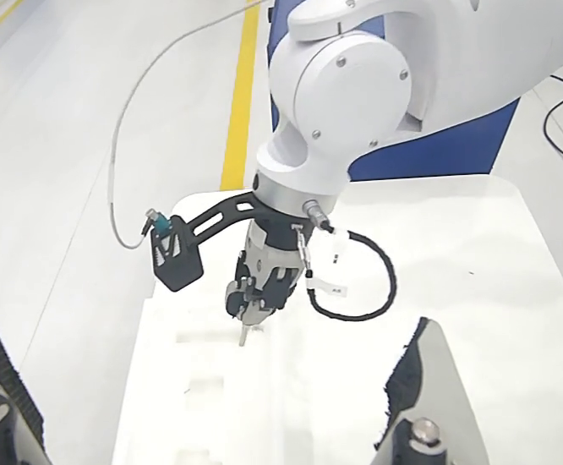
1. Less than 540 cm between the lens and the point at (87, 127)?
Yes.
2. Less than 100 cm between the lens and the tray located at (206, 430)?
Yes.
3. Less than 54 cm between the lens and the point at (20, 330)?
No.
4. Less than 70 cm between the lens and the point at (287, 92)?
Yes.
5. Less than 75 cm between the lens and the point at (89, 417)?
No.
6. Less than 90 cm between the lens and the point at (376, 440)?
Yes.
